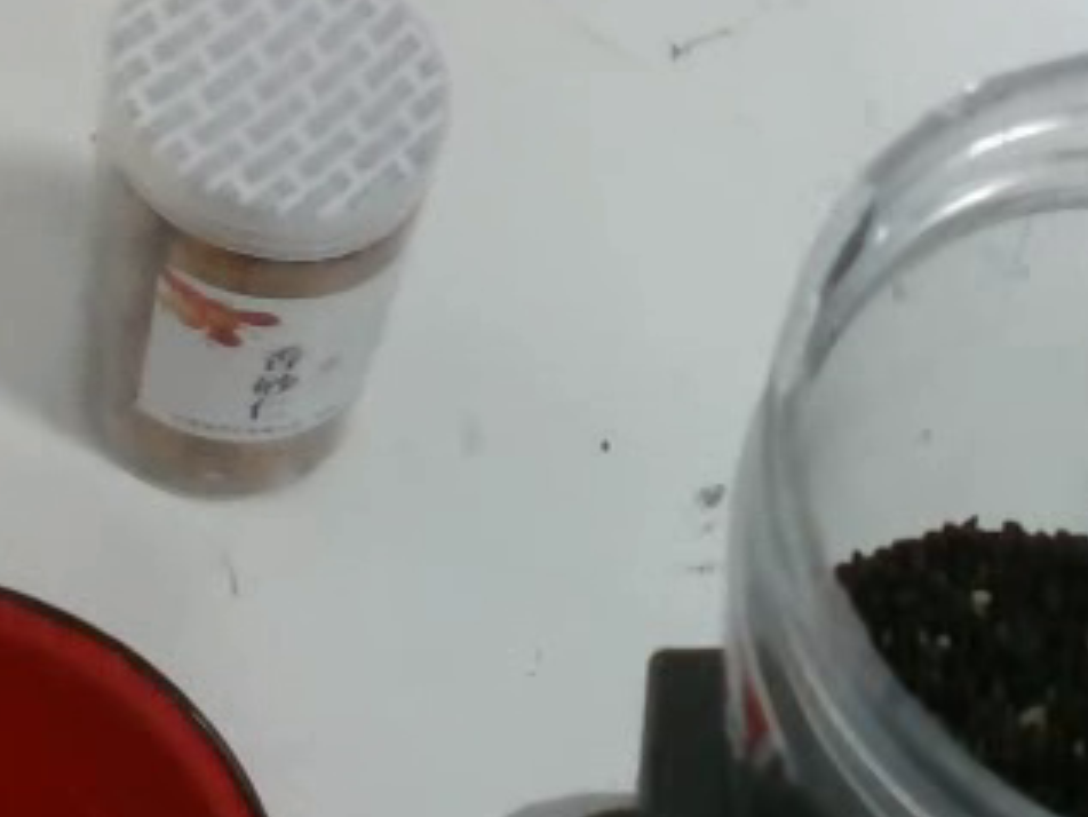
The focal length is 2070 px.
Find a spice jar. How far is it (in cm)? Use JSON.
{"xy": [276, 90], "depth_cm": 39.3}
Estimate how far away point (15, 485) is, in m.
0.47
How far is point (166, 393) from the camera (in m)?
0.44
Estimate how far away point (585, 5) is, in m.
0.58
